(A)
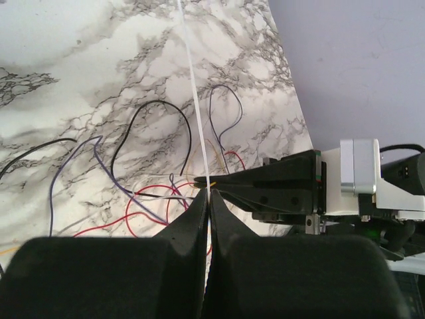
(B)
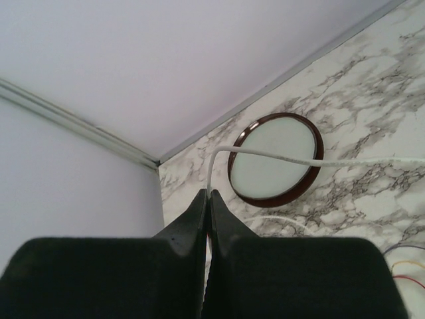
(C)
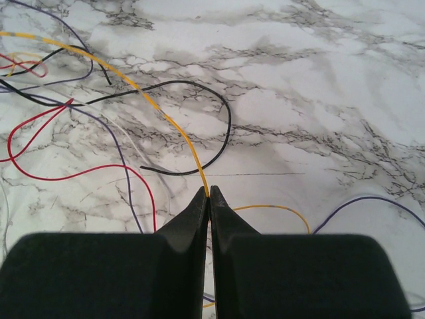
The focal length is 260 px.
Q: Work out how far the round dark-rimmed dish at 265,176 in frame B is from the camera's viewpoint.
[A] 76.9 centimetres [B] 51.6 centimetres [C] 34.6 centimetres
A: B
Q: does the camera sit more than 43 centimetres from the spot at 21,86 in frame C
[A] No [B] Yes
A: A
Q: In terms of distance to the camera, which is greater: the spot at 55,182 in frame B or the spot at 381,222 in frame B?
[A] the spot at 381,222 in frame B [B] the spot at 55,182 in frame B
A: B
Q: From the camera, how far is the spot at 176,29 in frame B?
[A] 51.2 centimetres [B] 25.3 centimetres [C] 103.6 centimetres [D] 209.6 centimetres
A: A
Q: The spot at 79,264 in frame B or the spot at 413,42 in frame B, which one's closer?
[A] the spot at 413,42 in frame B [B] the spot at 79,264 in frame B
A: B
